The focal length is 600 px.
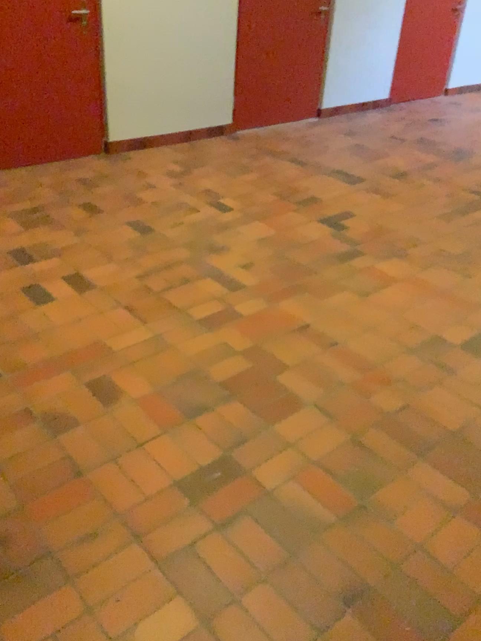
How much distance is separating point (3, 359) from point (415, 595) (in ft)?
5.51

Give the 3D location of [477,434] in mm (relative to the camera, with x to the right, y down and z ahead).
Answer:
(840, 403, 2139)

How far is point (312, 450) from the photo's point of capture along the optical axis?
2025mm

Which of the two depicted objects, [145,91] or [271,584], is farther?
[145,91]

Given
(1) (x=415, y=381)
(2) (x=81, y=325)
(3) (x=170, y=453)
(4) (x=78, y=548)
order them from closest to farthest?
(4) (x=78, y=548) → (3) (x=170, y=453) → (1) (x=415, y=381) → (2) (x=81, y=325)

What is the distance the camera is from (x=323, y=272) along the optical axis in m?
3.16

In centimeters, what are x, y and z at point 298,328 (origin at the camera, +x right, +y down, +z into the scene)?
(26, 4, 267)

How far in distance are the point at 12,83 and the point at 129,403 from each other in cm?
284

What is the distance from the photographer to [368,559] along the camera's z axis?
1684mm

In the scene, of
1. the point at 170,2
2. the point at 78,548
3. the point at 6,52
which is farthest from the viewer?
the point at 170,2

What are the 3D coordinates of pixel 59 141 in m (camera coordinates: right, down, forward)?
(-1.34, -1.32, 4.36)

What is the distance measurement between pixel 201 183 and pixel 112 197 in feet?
2.24

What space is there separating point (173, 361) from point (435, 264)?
1698 mm

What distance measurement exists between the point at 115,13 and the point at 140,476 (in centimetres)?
357

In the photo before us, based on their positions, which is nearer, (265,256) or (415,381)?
(415,381)

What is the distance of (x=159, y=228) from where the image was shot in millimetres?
3506

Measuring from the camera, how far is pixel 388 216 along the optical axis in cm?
389

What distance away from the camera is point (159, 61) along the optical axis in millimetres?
4574

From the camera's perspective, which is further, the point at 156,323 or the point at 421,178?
the point at 421,178

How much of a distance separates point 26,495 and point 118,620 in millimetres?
498

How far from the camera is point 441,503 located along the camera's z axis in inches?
73.4

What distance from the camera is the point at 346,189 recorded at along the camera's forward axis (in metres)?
4.33

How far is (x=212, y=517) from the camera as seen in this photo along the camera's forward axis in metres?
1.76
